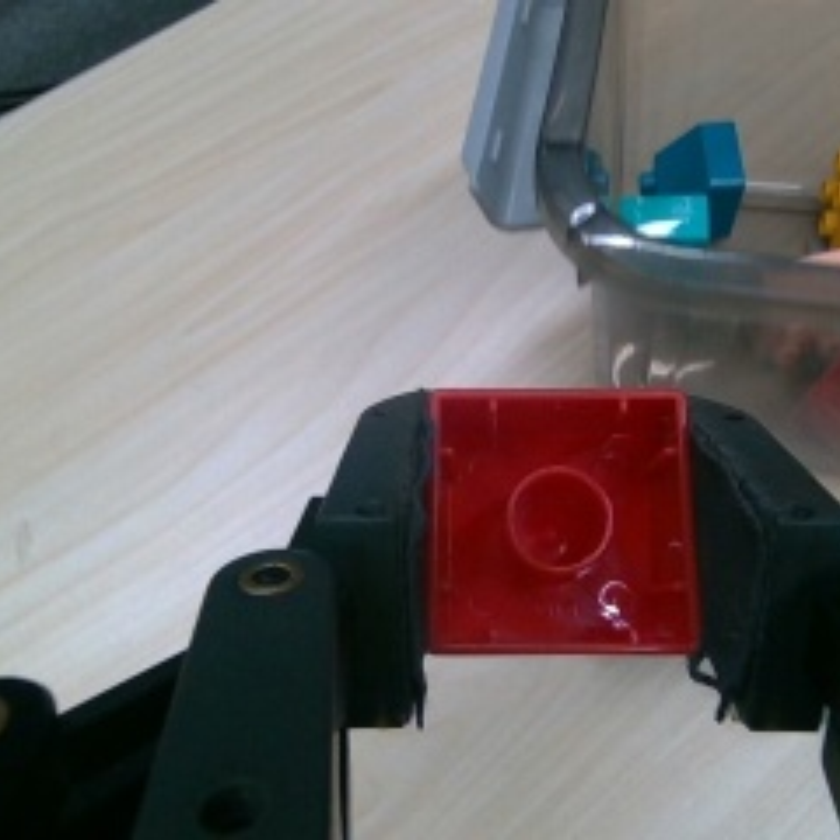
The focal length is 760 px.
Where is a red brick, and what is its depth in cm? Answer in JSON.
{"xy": [561, 519], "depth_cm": 9.6}
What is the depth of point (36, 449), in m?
0.295
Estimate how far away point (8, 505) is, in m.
0.286
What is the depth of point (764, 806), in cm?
22.4
